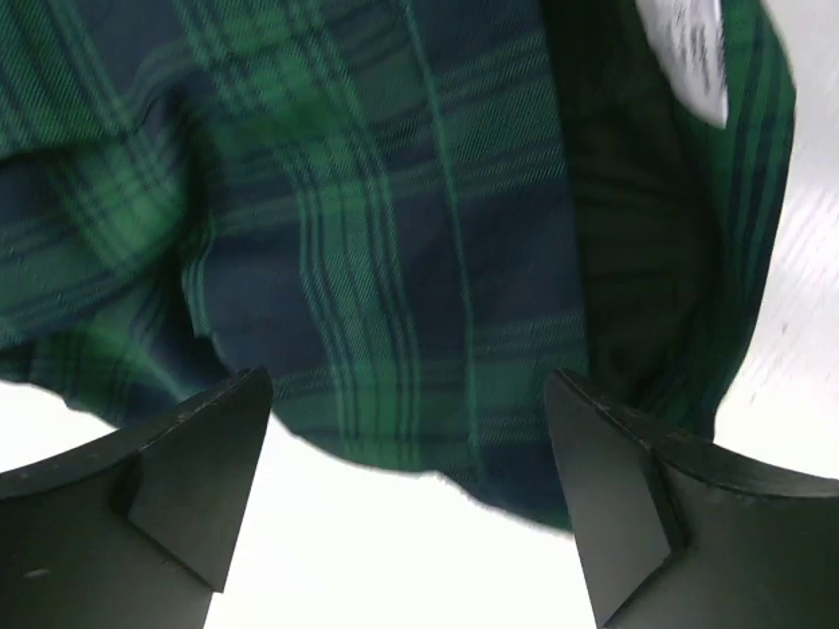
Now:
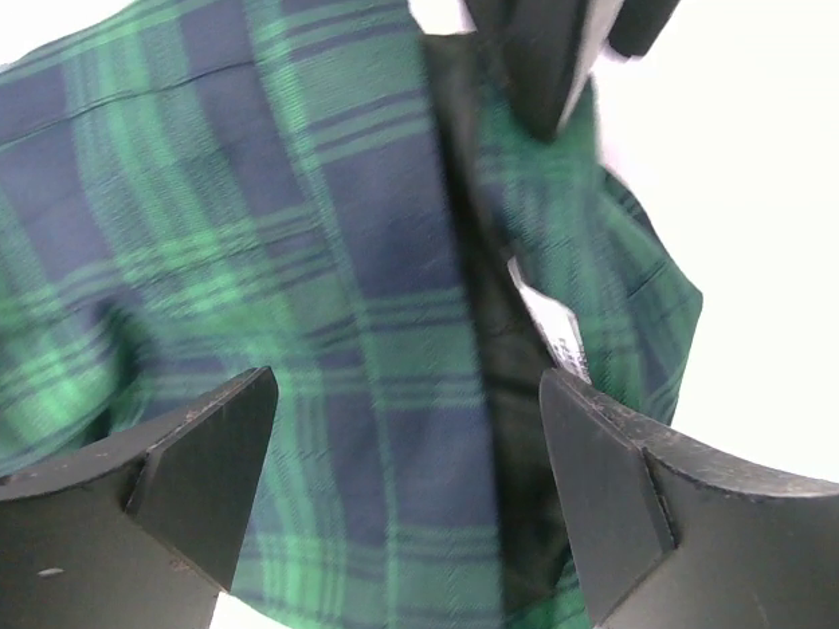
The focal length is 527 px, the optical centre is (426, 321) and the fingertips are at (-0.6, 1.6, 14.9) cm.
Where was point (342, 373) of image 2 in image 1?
[414, 172]
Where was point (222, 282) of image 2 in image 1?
[289, 66]
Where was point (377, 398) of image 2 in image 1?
[452, 189]
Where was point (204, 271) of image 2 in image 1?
[271, 54]
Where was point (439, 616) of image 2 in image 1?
[524, 411]
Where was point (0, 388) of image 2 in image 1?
[78, 207]
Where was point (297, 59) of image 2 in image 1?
out of view
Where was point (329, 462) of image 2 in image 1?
[401, 274]
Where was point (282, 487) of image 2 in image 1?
[354, 307]
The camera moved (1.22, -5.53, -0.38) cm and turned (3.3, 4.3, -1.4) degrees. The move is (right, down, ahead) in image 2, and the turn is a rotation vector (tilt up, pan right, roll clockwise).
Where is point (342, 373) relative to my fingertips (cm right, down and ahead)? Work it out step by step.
Match in image 1: (414, 172)
Lens distortion: small
With the camera's turn undone = (414, 172) rotated by (-3.3, -4.3, 1.4) degrees = (378, 203)
Shift in y = 203 - 373 = -170 px
Pixels from centre = 203 - 321 = -118 px
Depth = (focal length * move down - pixels from centre * move ahead) / shift = (527 * (-5.53) - (-118) * (-0.38)) / (-170) = (-2914.31 - 44.84) / (-170) = -2959.15 / (-170) = 17.4 cm
Right of the camera = (x - centre x) * depth / focal length = (342 - 426) * 17.4 / 527 = -2.8 cm
Down from the camera = (y - centre y) * depth / focal length = (373 - 321) * 17.4 / 527 = 1.7 cm
Offset = (right, down, depth) - fingertips = (-2.8, 1.7, 17.4) - (-0.6, 1.6, 14.9) = (-2.2, 0.1, 2.5) cm
If I closed now, would that point be between the fingertips? no
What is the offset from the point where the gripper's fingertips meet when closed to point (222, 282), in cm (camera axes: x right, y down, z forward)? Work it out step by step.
Match in image 1: (289, 66)
Lens distortion: small
With the camera's turn undone = (289, 66) rotated by (-3.3, -4.3, 1.4) degrees = (256, 94)
Shift in y = 94 - 282 = -188 px
Pixels from centre = 94 - 321 = -227 px
Depth = (focal length * move down - pixels from centre * move ahead) / shift = (527 * (-5.53) - (-227) * (-0.38)) / (-188) = (-2914.31 - 86.26) / (-188) = -3000.57 / (-188) = 16.0 cm
Right of the camera = (x - centre x) * depth / focal length = (222 - 426) * 16.0 / 527 = -6.2 cm
Down from the camera = (y - centre y) * depth / focal length = (282 - 321) * 16.0 / 527 = -1.2 cm
Offset = (right, down, depth) - fingertips = (-6.2, -1.2, 16.0) - (-0.6, 1.6, 14.9) = (-5.6, -2.8, 1.1) cm
If I closed now, would that point be between the fingertips? no
